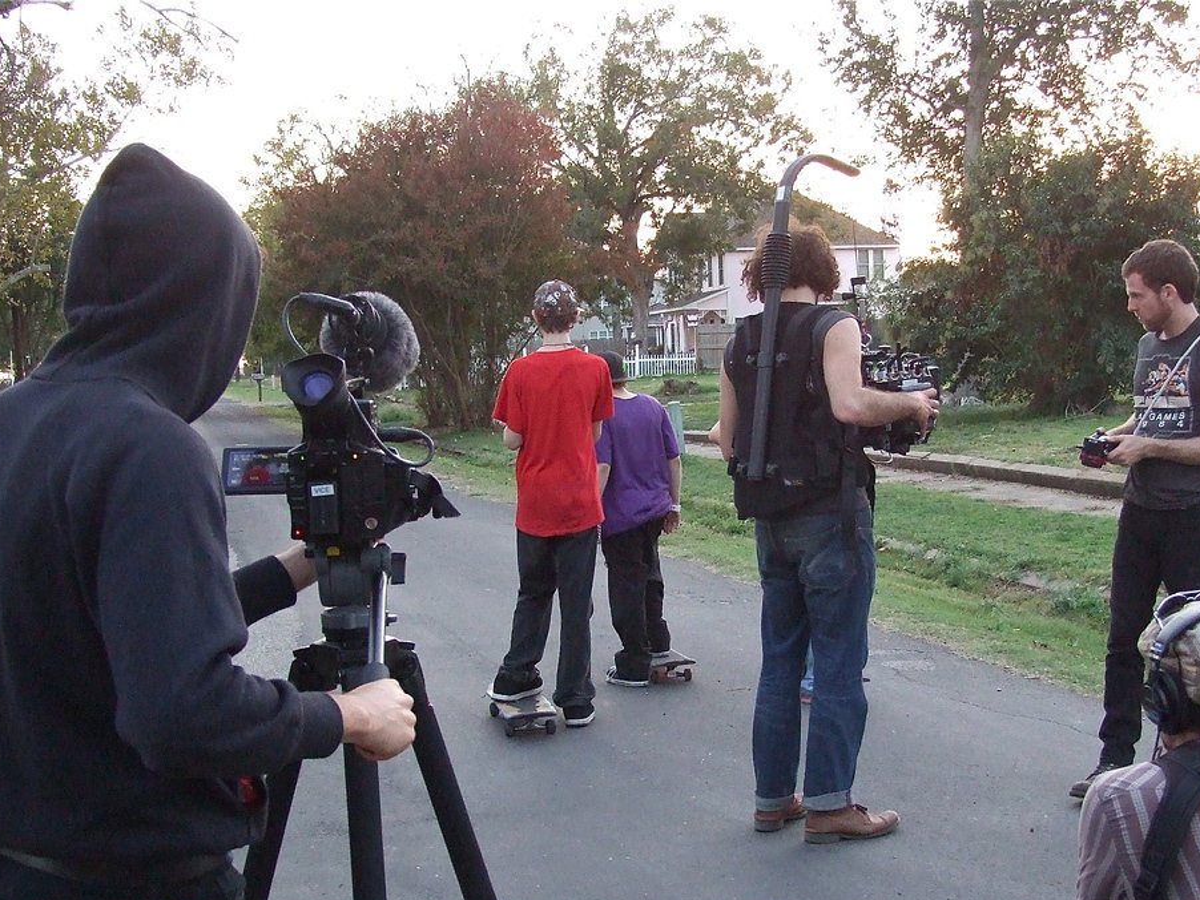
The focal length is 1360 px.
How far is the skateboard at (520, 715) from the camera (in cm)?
603.9
